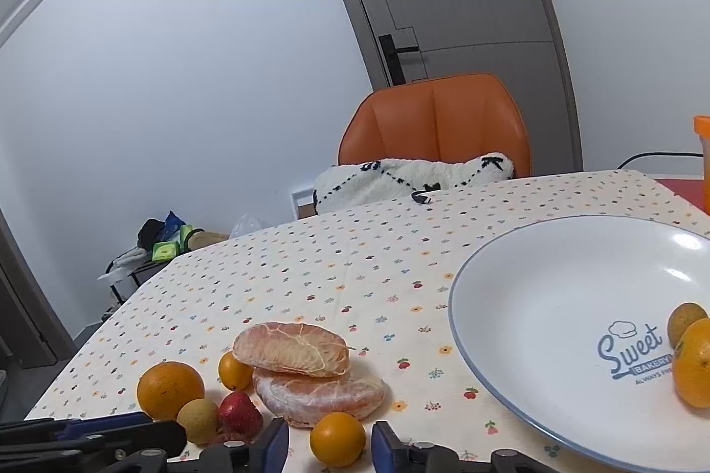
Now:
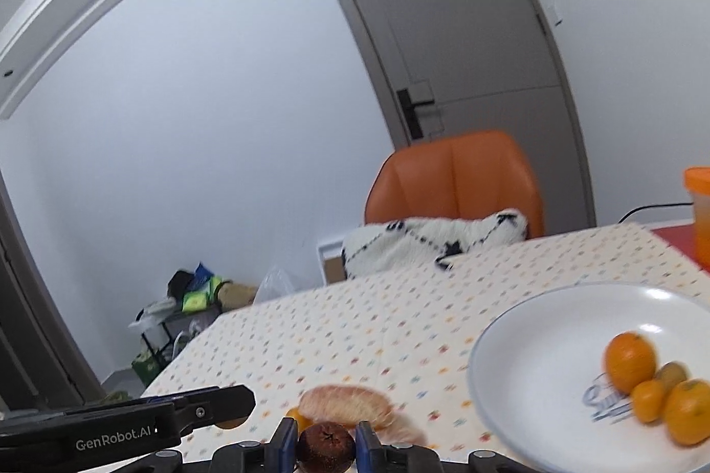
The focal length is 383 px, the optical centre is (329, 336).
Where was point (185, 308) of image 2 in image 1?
[155, 258]
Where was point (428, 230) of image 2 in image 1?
[406, 172]
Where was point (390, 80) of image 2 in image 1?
[373, 25]
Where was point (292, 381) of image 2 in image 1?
[237, 322]
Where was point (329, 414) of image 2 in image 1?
[267, 359]
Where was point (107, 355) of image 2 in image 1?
[78, 311]
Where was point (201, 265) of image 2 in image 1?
[171, 213]
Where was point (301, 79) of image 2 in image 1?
[279, 23]
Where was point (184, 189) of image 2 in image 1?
[155, 136]
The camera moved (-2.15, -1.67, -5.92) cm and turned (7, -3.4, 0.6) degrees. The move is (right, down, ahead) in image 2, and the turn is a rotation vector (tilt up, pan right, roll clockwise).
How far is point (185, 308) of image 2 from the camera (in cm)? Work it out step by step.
Match in image 1: (155, 258)
Lens distortion: too large to triangulate
Depth ≈ 189.8 cm
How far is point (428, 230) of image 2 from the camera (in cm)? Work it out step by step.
Match in image 1: (406, 172)
Lens distortion: too large to triangulate
Depth ≈ 86.4 cm
